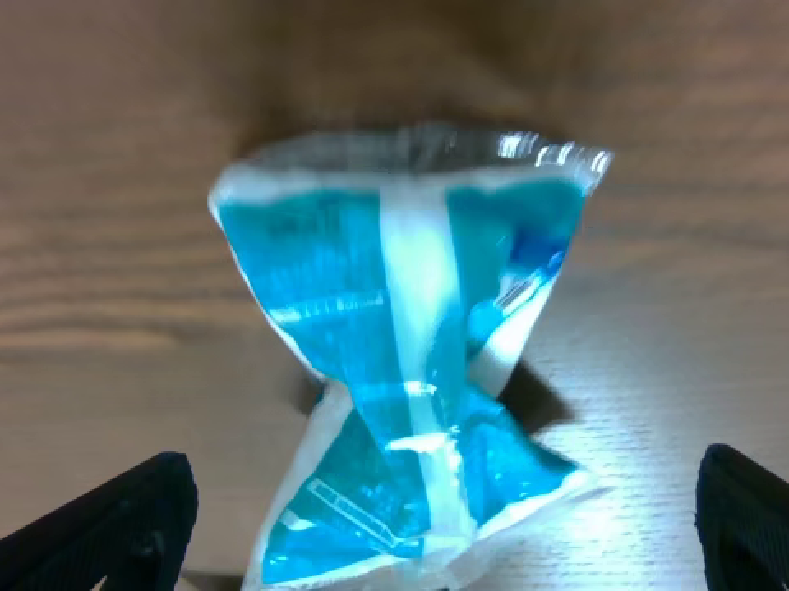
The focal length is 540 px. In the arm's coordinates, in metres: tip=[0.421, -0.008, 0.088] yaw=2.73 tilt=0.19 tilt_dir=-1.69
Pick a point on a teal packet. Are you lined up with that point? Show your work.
Teal packet: at (401, 229)
Where the gripper would land: (428, 369)
Offset right in the image ≈ -0.008 m
Offset up in the image ≈ 0.037 m
Image right, in the arm's axes = (cos(yaw), sin(yaw)) = (cos(2.73), sin(2.73)) = (-0.916, 0.400)
Image up, in the arm's axes = (-sin(yaw), cos(yaw)) = (-0.400, -0.916)
Move = offset right · image right + offset up · image up = -0.008 · (-0.916, 0.400) + 0.037 · (-0.400, -0.916) = (-0.007, -0.037) m
Target = tip + move = (0.421, -0.008) + (-0.007, -0.037) = (0.414, -0.045) m
Distance to move = √((-0.007)² + (-0.037)²) = 0.038 m
Lined up (within 0.02 m)? 0.038 ≥ 0.02, so no
